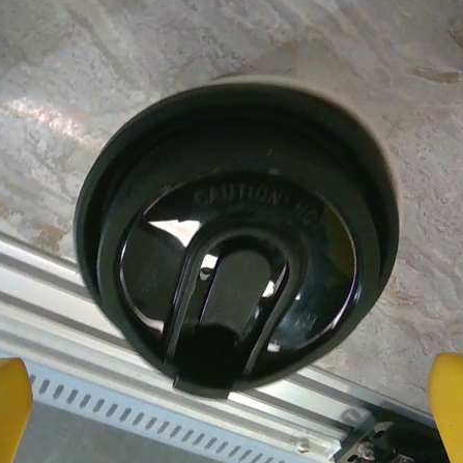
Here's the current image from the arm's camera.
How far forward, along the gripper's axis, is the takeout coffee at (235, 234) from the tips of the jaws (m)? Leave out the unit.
0.026
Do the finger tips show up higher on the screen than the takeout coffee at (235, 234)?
no
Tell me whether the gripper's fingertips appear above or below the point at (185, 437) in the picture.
above
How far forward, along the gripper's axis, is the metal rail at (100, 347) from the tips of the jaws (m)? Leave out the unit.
0.152
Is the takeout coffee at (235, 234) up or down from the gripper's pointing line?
up
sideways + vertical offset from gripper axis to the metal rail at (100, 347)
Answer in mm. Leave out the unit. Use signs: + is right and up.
-89, -130
